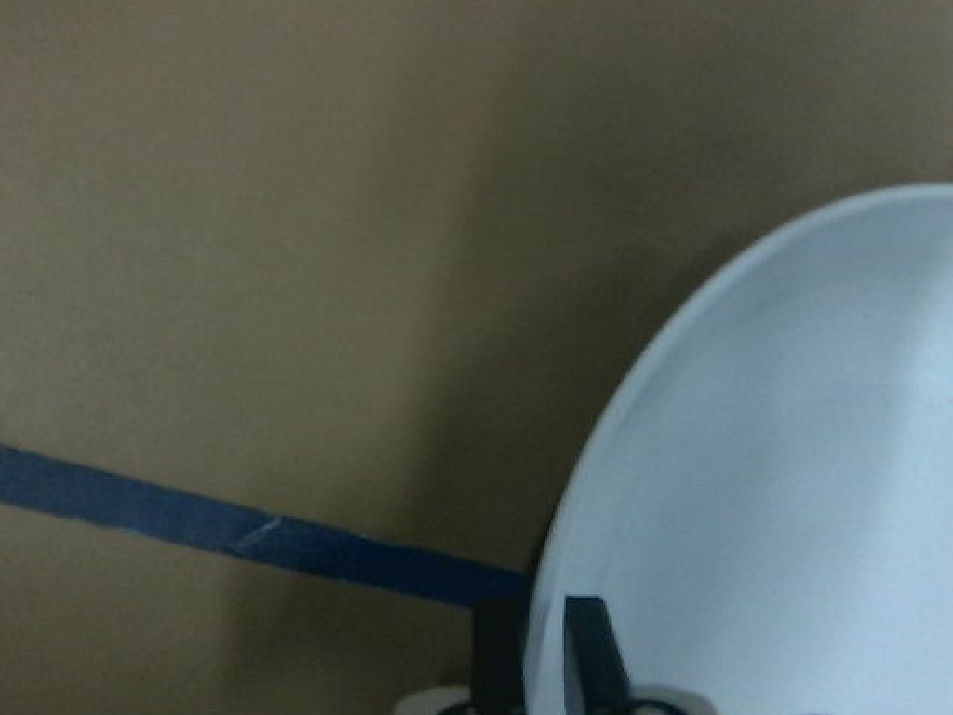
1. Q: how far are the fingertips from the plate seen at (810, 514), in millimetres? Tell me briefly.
Looks like 86 mm.
